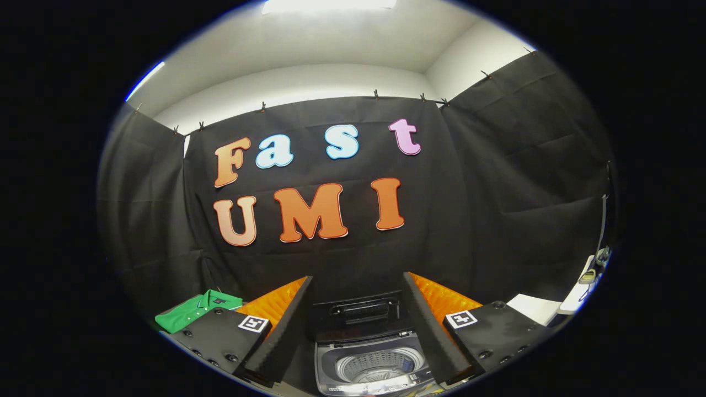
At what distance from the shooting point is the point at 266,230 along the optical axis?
3.013 feet

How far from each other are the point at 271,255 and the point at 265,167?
584mm

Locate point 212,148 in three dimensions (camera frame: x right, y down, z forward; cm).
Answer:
(-106.1, -48.1, 92.7)

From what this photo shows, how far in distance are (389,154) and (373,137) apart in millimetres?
151

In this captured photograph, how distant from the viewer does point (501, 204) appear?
0.826 m

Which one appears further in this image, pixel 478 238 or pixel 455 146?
pixel 455 146

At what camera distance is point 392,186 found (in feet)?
3.259

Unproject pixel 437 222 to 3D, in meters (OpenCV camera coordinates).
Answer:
(0.471, 0.111, 1.000)

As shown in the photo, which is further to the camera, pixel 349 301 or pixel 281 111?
pixel 281 111

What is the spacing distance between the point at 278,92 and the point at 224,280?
166.3 centimetres

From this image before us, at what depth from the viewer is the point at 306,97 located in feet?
3.493

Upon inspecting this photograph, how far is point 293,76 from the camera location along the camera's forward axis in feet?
3.569

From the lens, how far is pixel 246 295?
3.084 ft

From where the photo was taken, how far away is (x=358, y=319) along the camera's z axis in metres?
0.475

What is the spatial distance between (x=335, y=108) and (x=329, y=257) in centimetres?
106.2

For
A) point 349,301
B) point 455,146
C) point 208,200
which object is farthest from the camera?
point 455,146

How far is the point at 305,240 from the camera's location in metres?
0.926

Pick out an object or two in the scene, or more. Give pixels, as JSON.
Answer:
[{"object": "ribbed metallic drum", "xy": [378, 365]}, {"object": "green shirt", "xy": [196, 310]}]
